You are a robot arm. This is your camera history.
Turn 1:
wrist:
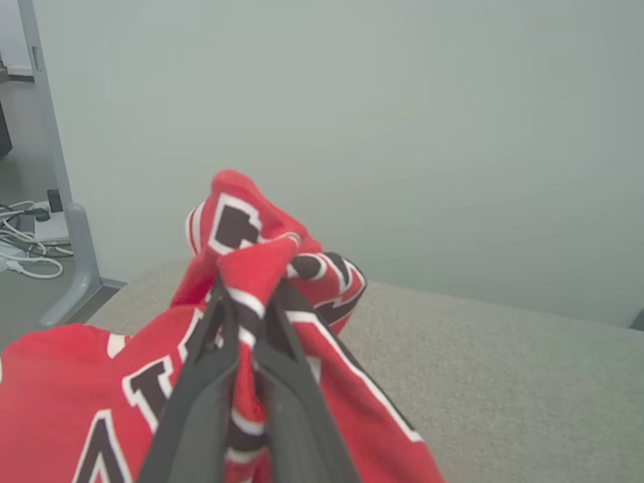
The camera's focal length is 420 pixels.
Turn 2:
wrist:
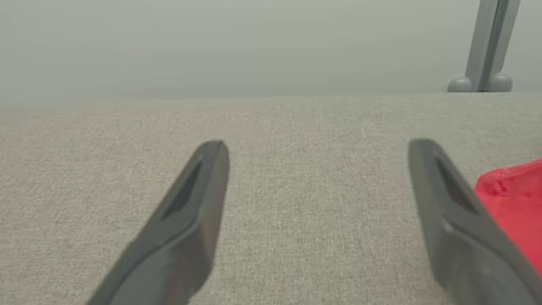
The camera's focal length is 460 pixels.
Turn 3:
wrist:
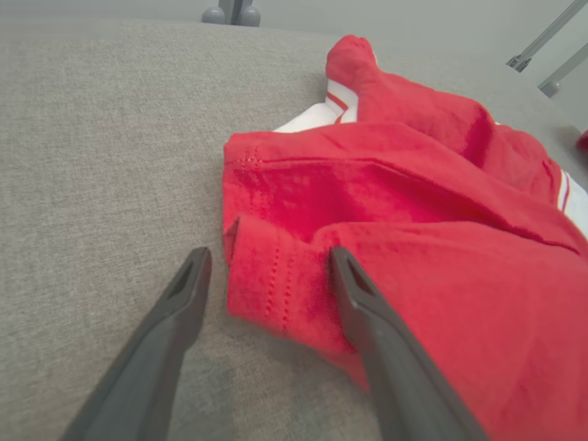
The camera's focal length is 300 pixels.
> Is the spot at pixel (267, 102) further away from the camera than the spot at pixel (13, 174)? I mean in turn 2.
yes
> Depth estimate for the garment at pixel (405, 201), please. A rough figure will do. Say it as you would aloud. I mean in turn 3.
thirteen centimetres
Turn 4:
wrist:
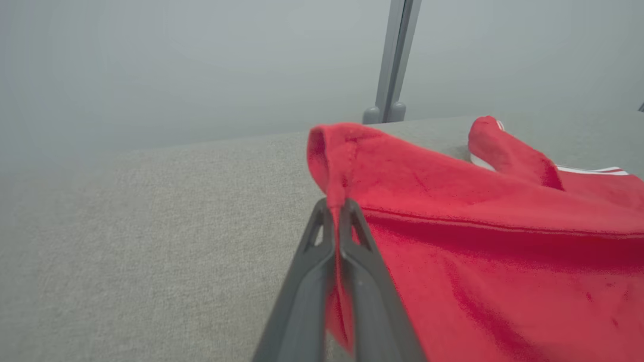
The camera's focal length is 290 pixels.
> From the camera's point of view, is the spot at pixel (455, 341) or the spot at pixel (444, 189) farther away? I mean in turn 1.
the spot at pixel (444, 189)
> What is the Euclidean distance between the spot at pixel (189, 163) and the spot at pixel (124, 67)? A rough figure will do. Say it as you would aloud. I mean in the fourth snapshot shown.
thirty-three centimetres
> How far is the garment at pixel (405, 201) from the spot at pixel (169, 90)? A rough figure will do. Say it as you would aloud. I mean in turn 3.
sixteen centimetres
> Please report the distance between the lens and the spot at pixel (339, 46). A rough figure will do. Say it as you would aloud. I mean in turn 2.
sixty-eight centimetres
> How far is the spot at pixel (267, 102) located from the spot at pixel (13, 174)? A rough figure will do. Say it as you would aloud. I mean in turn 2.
twenty-one centimetres
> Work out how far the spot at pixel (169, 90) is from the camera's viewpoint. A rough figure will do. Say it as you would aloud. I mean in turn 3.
nineteen centimetres
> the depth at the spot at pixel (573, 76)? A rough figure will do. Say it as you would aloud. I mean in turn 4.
seventy-six centimetres
